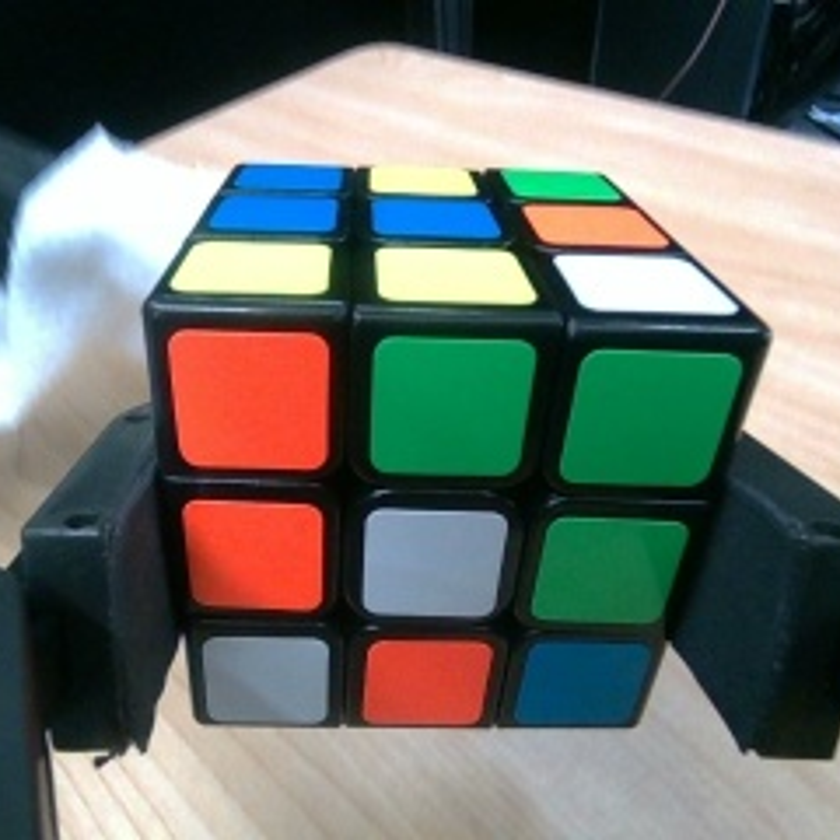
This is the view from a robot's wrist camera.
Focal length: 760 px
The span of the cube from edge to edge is 5.5 centimetres.
